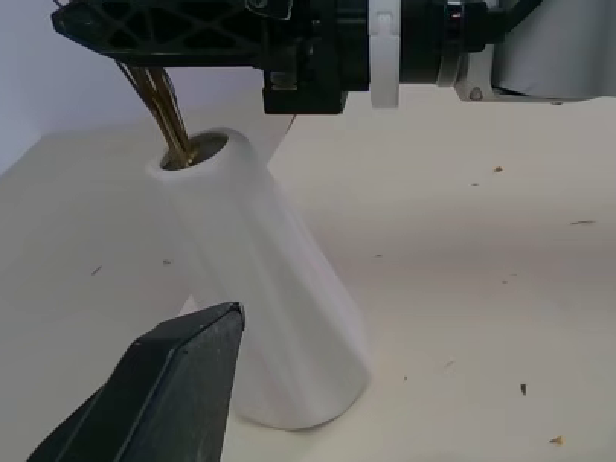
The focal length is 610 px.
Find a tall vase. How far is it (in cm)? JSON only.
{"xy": [249, 252], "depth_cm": 25.4}
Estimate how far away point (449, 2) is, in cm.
19.6
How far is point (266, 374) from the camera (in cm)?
28.8
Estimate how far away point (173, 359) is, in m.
0.08
